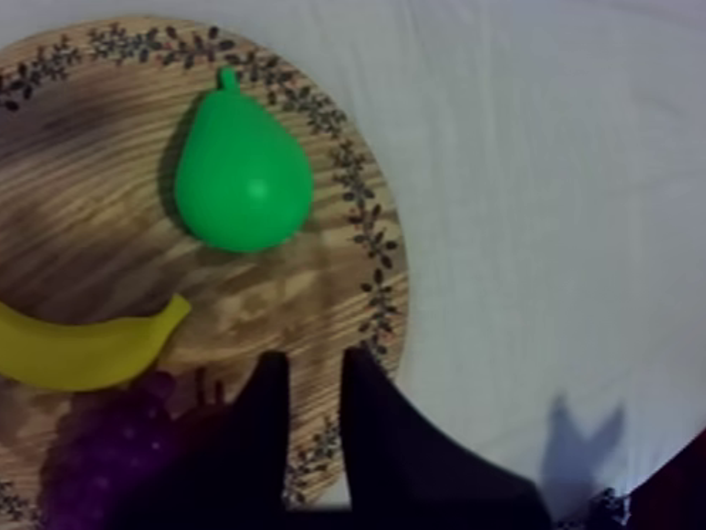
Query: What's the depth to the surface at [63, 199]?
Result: 0.268 m.
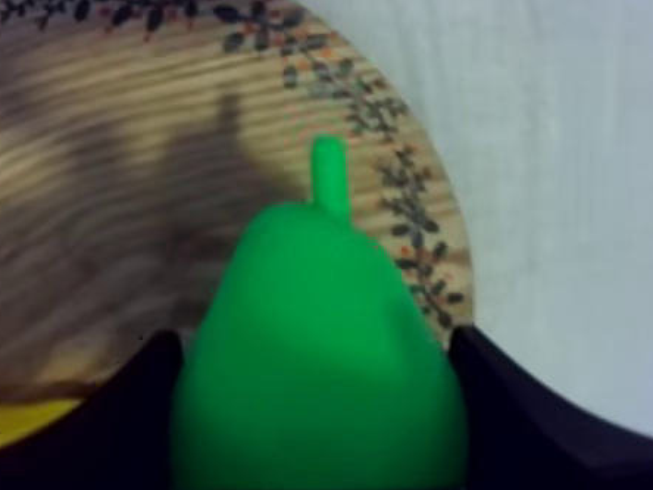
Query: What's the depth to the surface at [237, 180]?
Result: 0.212 m.
